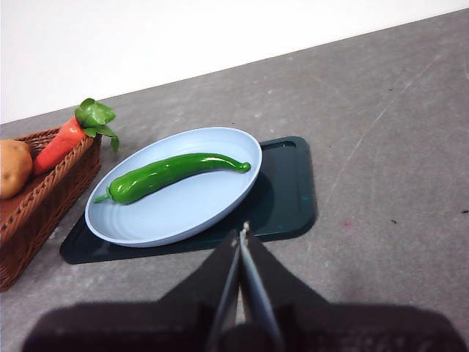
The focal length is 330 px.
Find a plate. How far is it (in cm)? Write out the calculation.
Location: (185, 208)
Edges: (91, 230), (260, 146)
Size in pixels = √((260 - 91)² + (230 - 146)²) = 189 px
Real size ≈ 19.0 cm
Depth = focal length × real size / size in pixels = 330 × 19.0 / 189 = 33.2 cm
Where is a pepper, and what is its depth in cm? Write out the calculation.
Location: (142, 181)
Edges: (106, 192), (231, 158)
Size in pixels = √((231 - 106)² + (192 - 158)²) = 130 px
Real size ≈ 14.5 cm
Depth = focal length × real size / size in pixels = 330 × 14.5 / 130 = 36.8 cm
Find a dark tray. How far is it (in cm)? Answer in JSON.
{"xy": [279, 205], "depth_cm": 31.8}
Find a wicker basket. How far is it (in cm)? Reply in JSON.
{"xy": [33, 213], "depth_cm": 34.5}
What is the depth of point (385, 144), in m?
0.354
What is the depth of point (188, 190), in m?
0.375
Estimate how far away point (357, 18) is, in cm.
64.6
